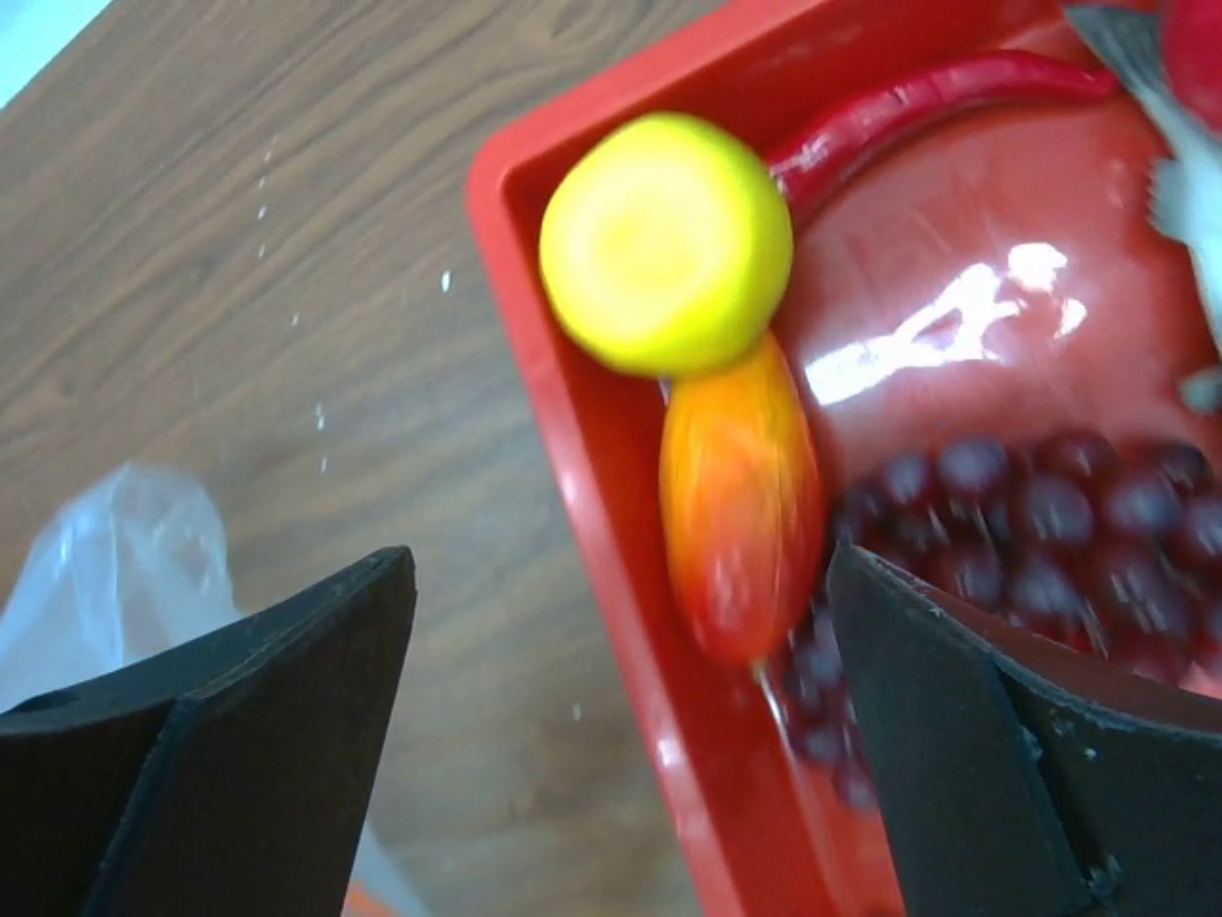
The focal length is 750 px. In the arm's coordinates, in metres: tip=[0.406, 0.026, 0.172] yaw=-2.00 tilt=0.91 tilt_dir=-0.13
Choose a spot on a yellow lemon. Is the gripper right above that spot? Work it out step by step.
Yellow lemon: pixel (669, 234)
Where the gripper would land: (716, 526)
Error right in the picture ≈ -0.007 m
Error up in the picture ≈ 0.080 m
Picture right, in the arm's axes = (cos(yaw), sin(yaw)) = (cos(-2.00), sin(-2.00)) = (-0.416, -0.909)
Picture up, in the arm's axes = (-sin(yaw), cos(yaw)) = (0.909, -0.416)
Move = error right * picture right + error up * picture up = -0.007 * (-0.416, -0.909) + 0.080 * (0.909, -0.416) = (0.076, -0.027) m
Goal = tip + move = (0.406, 0.026) + (0.076, -0.027) = (0.482, -0.001) m
Length of the move = sqrt(0.076^2 + (-0.027)^2) = 0.081 m
Lined up (within 0.02 m)? 0.081 >= 0.02, so no
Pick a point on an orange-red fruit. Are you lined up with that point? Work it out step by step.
Orange-red fruit: pixel (745, 501)
Where the gripper would land: (716, 526)
Error right in the picture ≈ 0.009 m
Error up in the picture ≈ 0.007 m
Picture right, in the arm's axes = (cos(yaw), sin(yaw)) = (cos(-2.00), sin(-2.00)) = (-0.416, -0.909)
Picture up, in the arm's axes = (-sin(yaw), cos(yaw)) = (0.909, -0.416)
Move = error right * picture right + error up * picture up = 0.009 * (-0.416, -0.909) + 0.007 * (0.909, -0.416) = (0.003, -0.011) m
Goal = tip + move = (0.406, 0.026) + (0.003, -0.011) = (0.409, 0.015) m
Length of the move = sqrt(0.003^2 + (-0.011)^2) = 0.011 m
Lined up (within 0.02 m)? 0.011 < 0.02, so yes
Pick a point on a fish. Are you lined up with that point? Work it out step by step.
Fish: pixel (1121, 37)
Where the gripper would land: (716, 526)
Error right in the picture ≈ 0.114 m
Error up in the picture ≈ 0.148 m
Picture right, in the arm's axes = (cos(yaw), sin(yaw)) = (cos(-2.00), sin(-2.00)) = (-0.416, -0.909)
Picture up, in the arm's axes = (-sin(yaw), cos(yaw)) = (0.909, -0.416)
Move = error right * picture right + error up * picture up = 0.114 * (-0.416, -0.909) + 0.148 * (0.909, -0.416) = (0.087, -0.165) m
Goal = tip + move = (0.406, 0.026) + (0.087, -0.165) = (0.493, -0.139) m
Length of the move = sqrt(0.087^2 + (-0.165)^2) = 0.187 m
Lined up (within 0.02 m)? 0.187 >= 0.02, so no
